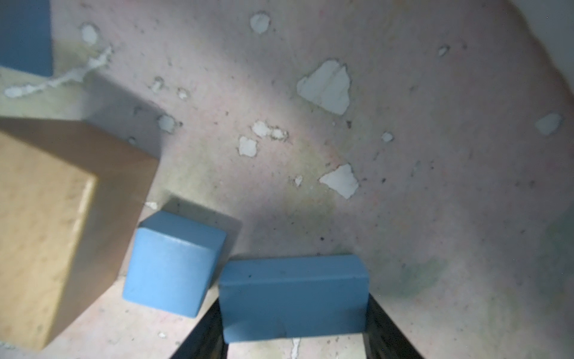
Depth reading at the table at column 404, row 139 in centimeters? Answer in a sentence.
I'd estimate 8.6 cm.

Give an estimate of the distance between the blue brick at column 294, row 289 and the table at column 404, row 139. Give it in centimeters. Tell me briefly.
Approximately 7.4 cm.

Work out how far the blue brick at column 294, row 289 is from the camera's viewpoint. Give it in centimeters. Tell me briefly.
Somewhere near 8.0 cm.

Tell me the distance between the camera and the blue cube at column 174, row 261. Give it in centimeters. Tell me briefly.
Roughly 7.5 cm from the viewpoint.

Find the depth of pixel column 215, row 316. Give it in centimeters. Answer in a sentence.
Its depth is about 8.0 cm.

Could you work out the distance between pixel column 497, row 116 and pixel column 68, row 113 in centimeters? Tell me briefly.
Approximately 17.2 cm.

